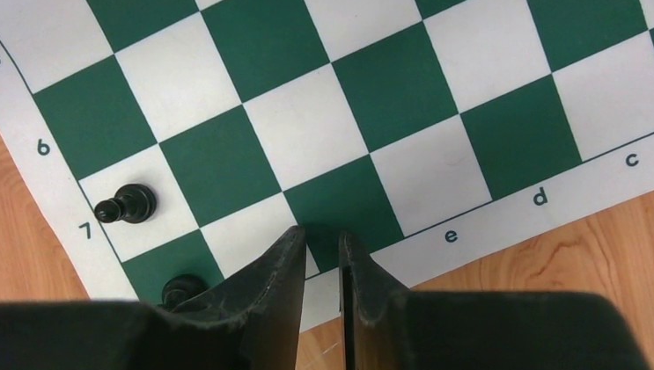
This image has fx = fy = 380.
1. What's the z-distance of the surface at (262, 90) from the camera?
143mm
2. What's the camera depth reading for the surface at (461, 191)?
145mm
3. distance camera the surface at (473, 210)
146mm
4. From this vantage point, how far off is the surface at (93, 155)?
149mm
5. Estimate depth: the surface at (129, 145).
148mm
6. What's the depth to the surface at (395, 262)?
150mm
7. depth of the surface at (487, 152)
143mm
